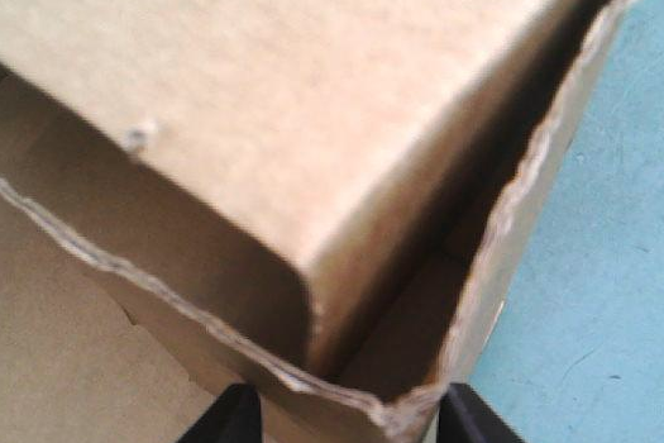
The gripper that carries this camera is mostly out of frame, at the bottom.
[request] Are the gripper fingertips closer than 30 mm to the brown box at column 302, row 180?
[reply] No.
